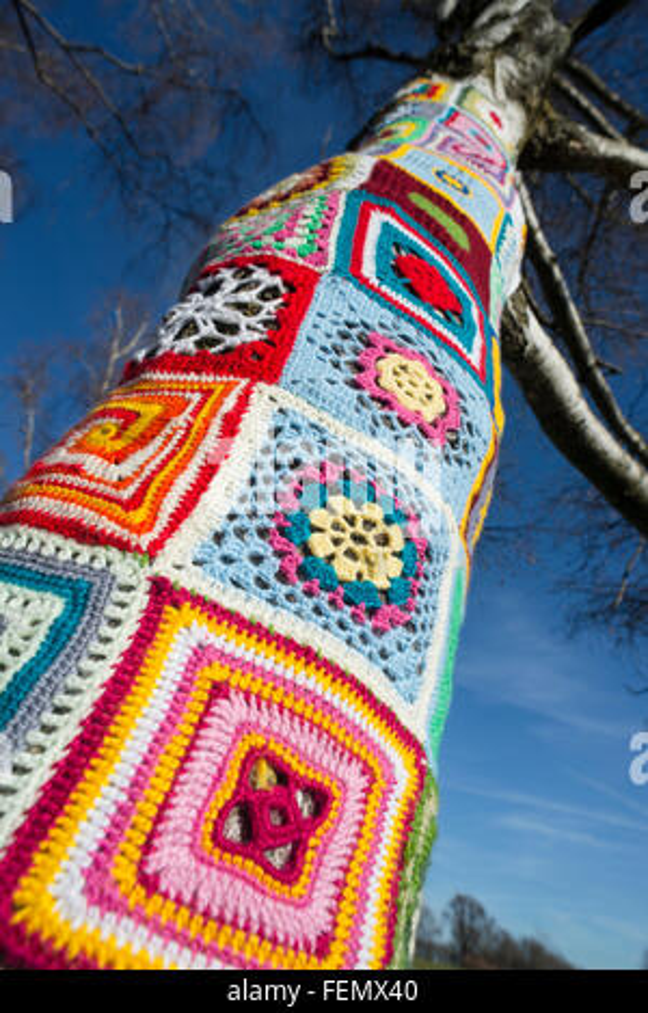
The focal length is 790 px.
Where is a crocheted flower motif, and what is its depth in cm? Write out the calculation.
Position in the image: (351, 545)
Opposite edges: (292, 484), (413, 610)
Size in pixels = √((413 - 292)² + (610 - 484)²) = 175 px
True size ≈ 11.0 cm
Depth = focal length · true size / size in pixels = 790 · 11.0 / 175 = 49.7 cm
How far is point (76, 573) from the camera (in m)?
0.43
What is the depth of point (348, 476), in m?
0.52
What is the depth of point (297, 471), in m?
0.51
